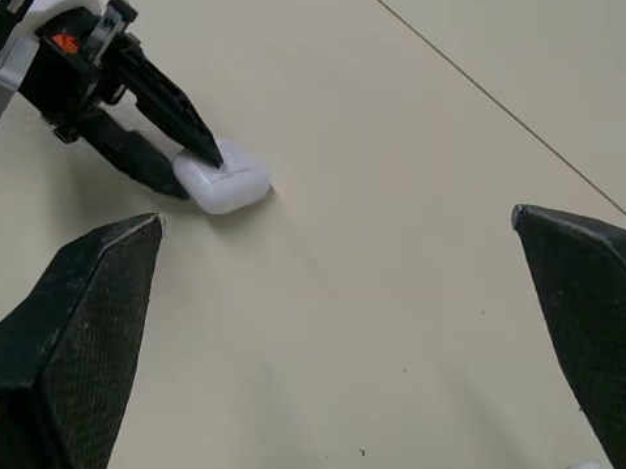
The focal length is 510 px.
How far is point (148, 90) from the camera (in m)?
0.260
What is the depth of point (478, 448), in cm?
19.5
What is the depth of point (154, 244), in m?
0.097
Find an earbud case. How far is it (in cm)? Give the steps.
Location: (229, 184)
Edges: (186, 189), (258, 162)
Size in pixels = sqrt((258 - 186)**2 + (189 - 162)**2) = 77 px
Real size ~ 4.2 cm
Depth = focal length * real size / size in pixels = 510 * 4.2 / 77 = 27.8 cm
